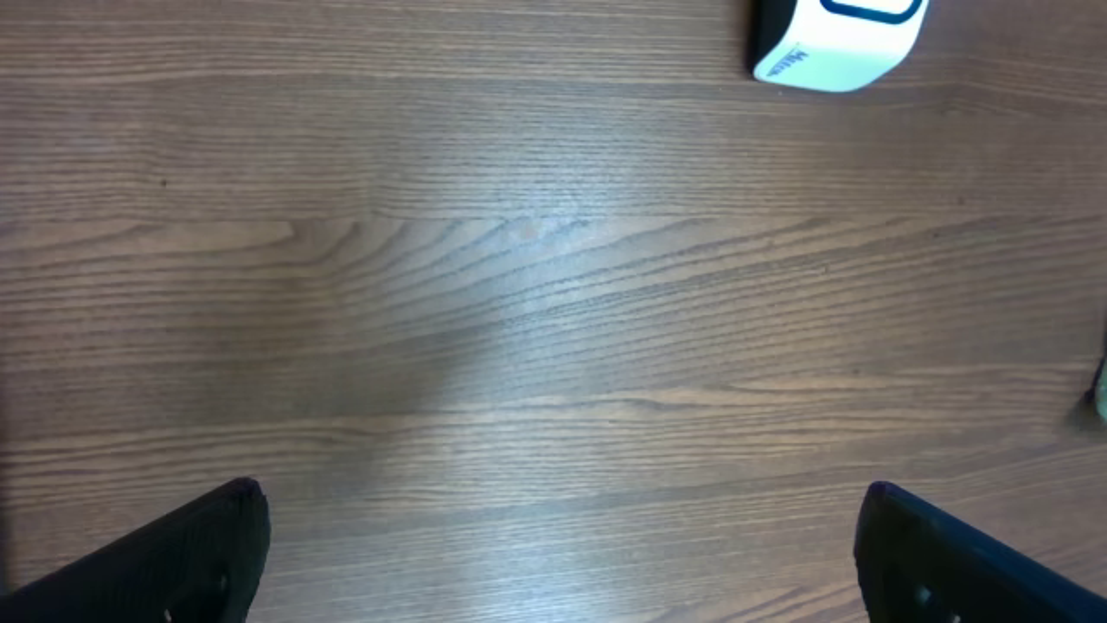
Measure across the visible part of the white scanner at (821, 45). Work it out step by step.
True size ≈ 9.5 cm
Opposite edges: (756, 45), (912, 45)
Size in pixels = 912 - 756 = 156 px
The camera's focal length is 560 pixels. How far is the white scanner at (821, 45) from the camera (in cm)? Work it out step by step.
Depth = focal length * true size / size in pixels = 560 * 9.5 / 156 = 34.1 cm
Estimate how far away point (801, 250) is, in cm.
41.6
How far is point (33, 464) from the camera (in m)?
0.317
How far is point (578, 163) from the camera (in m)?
0.376
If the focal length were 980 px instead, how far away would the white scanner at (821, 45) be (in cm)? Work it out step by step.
Depth = focal length * true size / size in pixels = 980 * 9.5 / 156 = 59.7 cm
